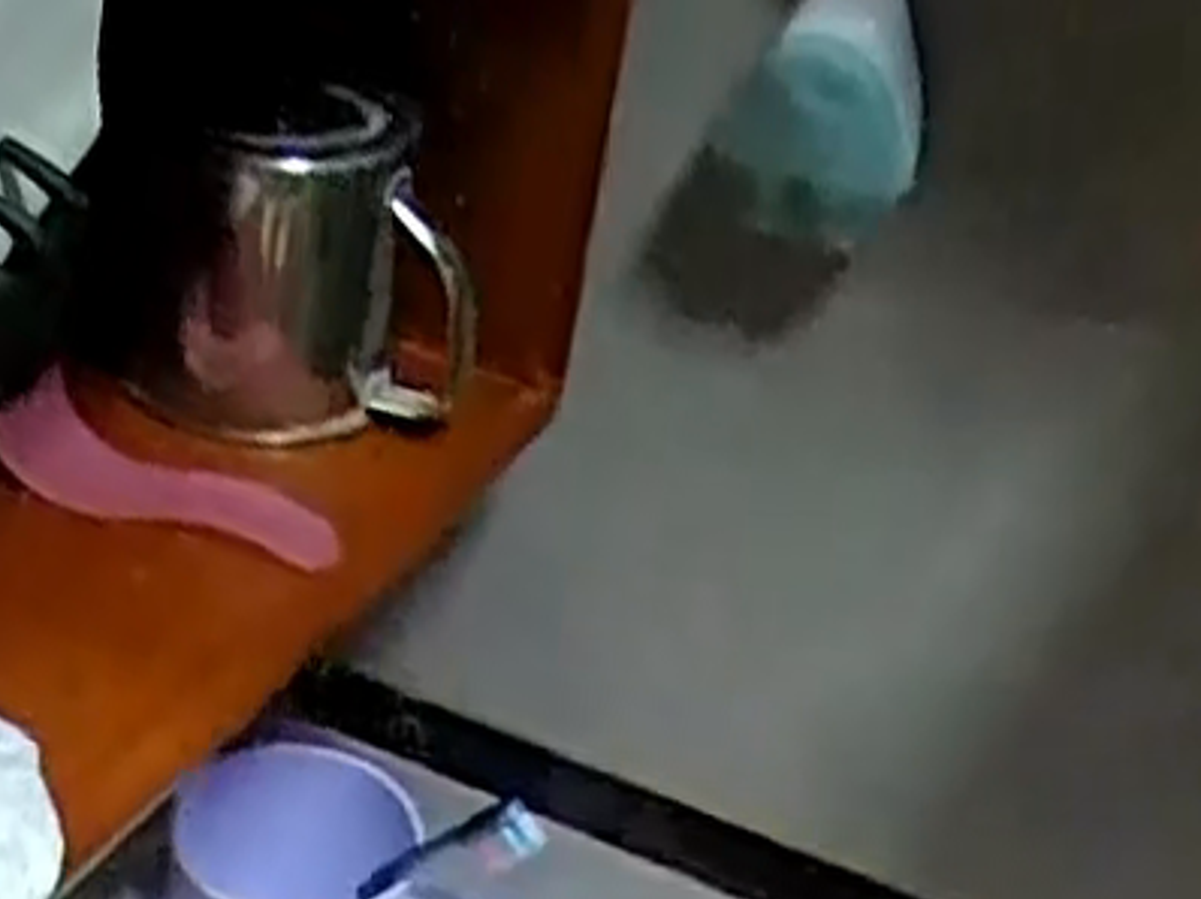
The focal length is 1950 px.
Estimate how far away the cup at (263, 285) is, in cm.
50.9
